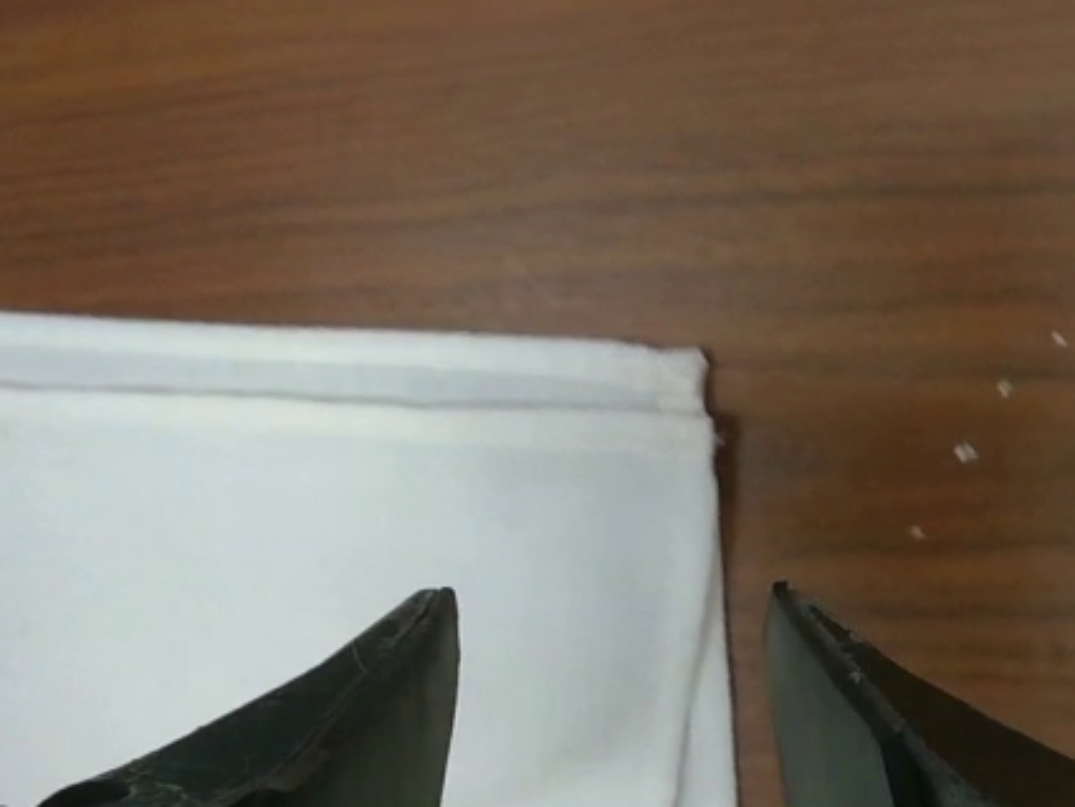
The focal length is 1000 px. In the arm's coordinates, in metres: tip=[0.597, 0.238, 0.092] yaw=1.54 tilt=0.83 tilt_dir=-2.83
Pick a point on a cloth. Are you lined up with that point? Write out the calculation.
Cloth: at (77, 537)
Spot straight below the gripper: (721, 542)
Offset right in the image ≈ -0.185 m
Offset up in the image ≈ -0.009 m
Image right, in the arm's axes = (cos(yaw), sin(yaw)) = (cos(1.54), sin(1.54)) = (0.031, 1.000)
Image up, in the arm's axes = (-sin(yaw), cos(yaw)) = (-1.000, 0.031)
Move = offset right * image right + offset up * image up = -0.185 * (0.031, 1.000) + (-0.009) * (-1.000, 0.031) = (0.003, -0.185) m
New position = tip + move = (0.597, 0.238) + (0.003, -0.185) = (0.600, 0.053) m
Length of the move = sqrt(0.003^2 + (-0.185)^2) = 0.185 m
Lined up (within 0.02 m)? 0.185 >= 0.02, so no
